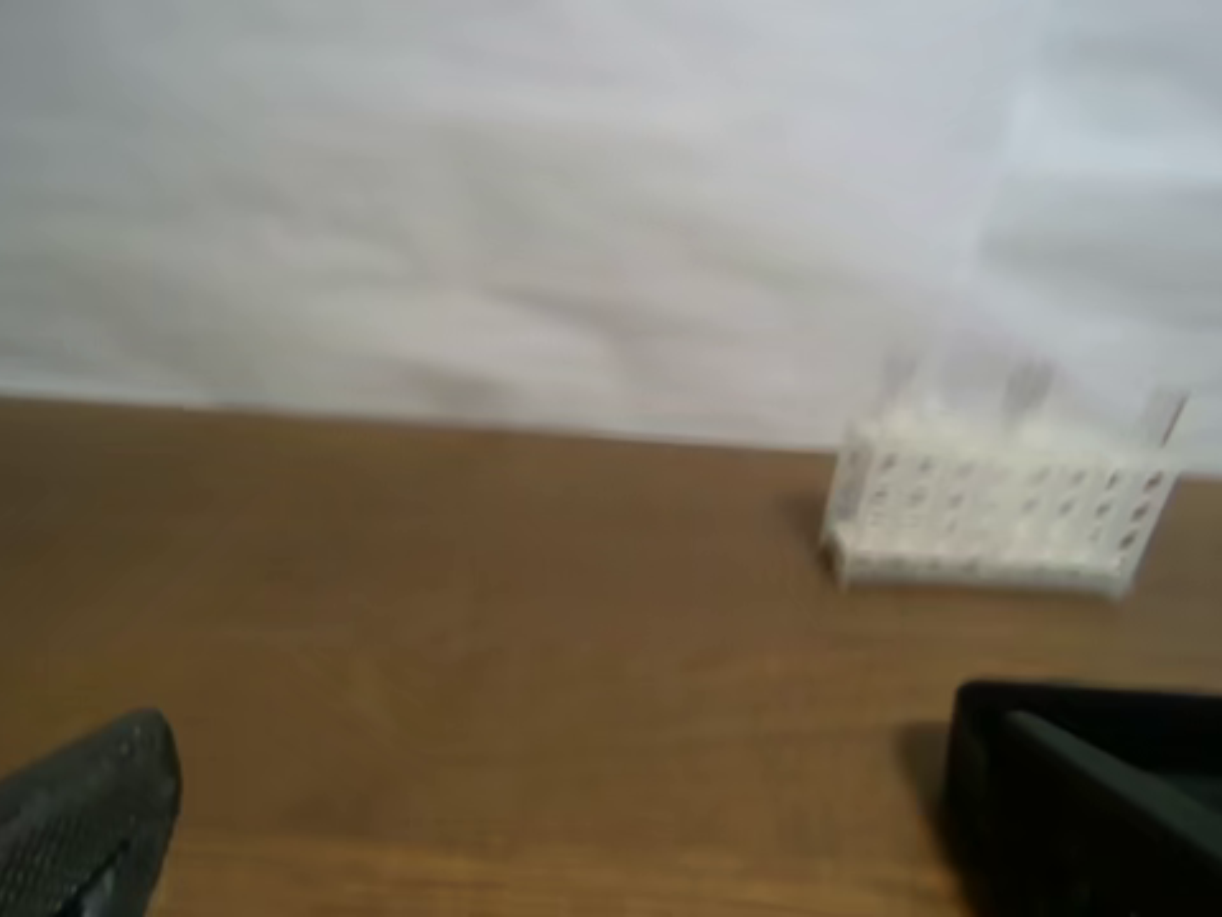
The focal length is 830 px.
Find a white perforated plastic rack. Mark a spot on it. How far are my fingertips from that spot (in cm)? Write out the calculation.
Where the fingertips would meet: at (576, 765), depth ≈ 9.7 cm
White perforated plastic rack: at (973, 505), depth ≈ 46.4 cm
Ahead = object depth - fingertip depth = 46.4 - 9.7 = 36.7 cm
Right of the fingertips ≈ 22.5 cm
Down from the fingertips ≈ -1.1 cm
Total distance = √(ahead² + right² + down²) = √(36.7² + 22.5² + (-1.1)²) = 43.1 cm
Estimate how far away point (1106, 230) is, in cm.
58.0
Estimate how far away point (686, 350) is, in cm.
62.2
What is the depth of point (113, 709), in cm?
35.4
